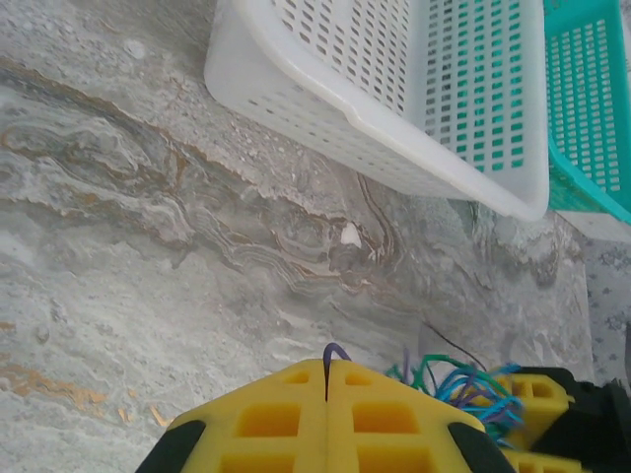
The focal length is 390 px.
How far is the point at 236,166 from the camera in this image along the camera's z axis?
23.2 cm

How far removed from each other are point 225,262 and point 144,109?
9.1 cm

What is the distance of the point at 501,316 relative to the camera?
1.432 feet

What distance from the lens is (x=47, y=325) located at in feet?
0.533

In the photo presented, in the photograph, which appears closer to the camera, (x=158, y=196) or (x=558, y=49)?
(x=158, y=196)

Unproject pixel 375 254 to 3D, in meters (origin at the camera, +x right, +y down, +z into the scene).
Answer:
(0.043, 0.014, 0.306)

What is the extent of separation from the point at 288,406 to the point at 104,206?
6.07 inches

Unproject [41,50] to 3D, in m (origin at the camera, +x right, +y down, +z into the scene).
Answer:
(-0.125, -0.084, 0.172)

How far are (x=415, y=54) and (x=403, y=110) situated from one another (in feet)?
0.210

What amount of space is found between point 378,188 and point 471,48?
0.150m

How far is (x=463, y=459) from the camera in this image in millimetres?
54

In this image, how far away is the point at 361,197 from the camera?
0.995 feet

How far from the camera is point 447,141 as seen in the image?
32.4 cm

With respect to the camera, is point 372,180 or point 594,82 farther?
point 594,82

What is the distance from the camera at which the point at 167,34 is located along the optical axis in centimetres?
21.3

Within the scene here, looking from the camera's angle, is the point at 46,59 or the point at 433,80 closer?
the point at 46,59

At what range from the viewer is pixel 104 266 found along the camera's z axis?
0.179 metres

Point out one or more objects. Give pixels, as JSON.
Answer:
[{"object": "dark purple cable", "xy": [331, 348]}]
